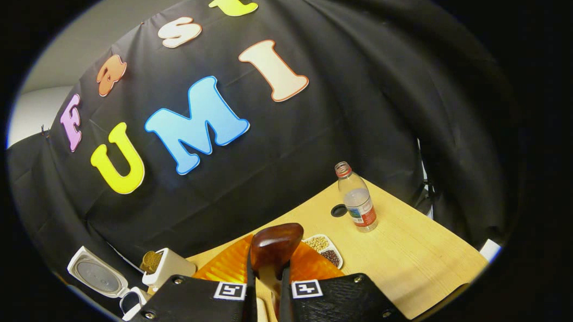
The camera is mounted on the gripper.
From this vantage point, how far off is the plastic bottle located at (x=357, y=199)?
Roughly 32.8cm.

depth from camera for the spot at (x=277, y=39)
Somewhere near 57.2cm.

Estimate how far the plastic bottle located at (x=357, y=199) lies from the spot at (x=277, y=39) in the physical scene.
They're about 72.9cm apart.

